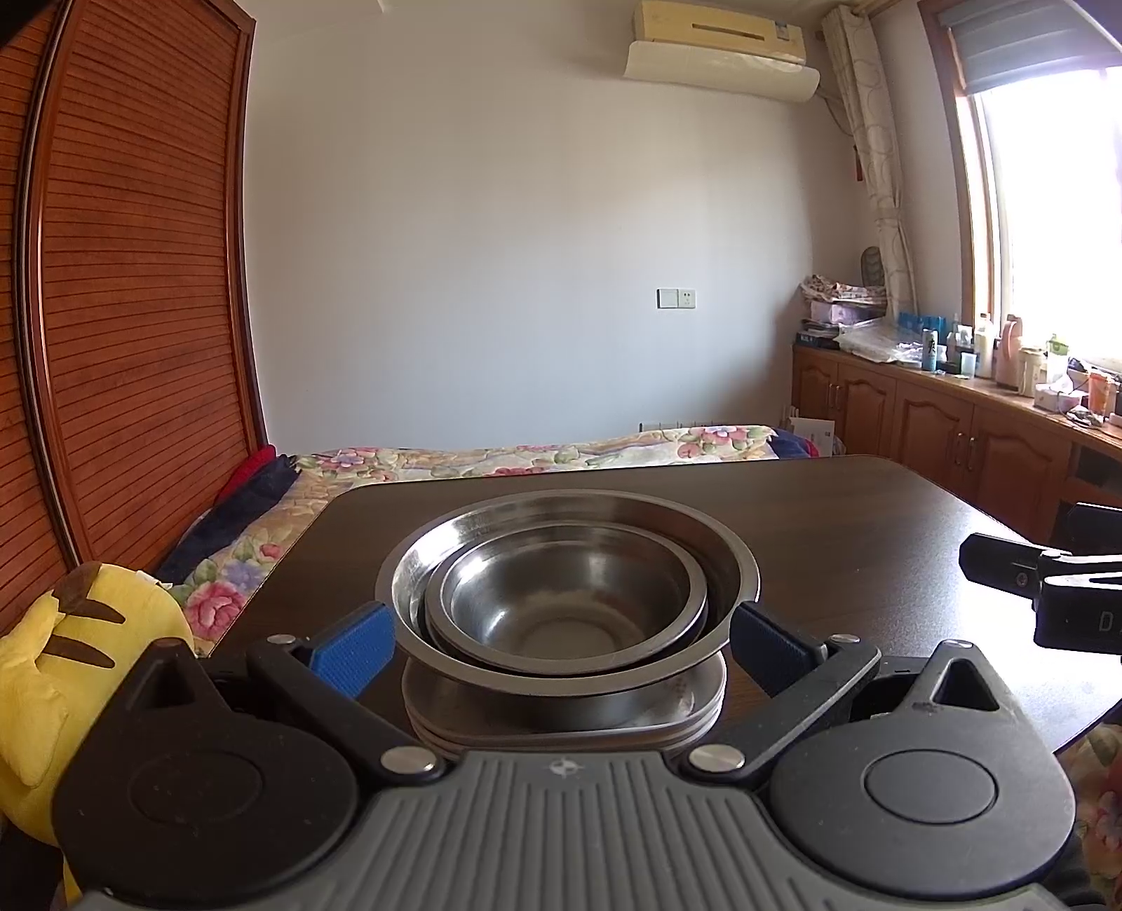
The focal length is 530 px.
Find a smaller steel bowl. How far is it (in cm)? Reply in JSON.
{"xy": [562, 599], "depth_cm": 27.9}
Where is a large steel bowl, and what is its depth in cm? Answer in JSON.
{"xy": [730, 570], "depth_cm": 22.0}
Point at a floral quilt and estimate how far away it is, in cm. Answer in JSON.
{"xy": [219, 586], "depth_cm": 72.5}
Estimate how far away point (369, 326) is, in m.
2.101
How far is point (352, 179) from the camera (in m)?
1.865
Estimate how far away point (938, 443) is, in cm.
138.4
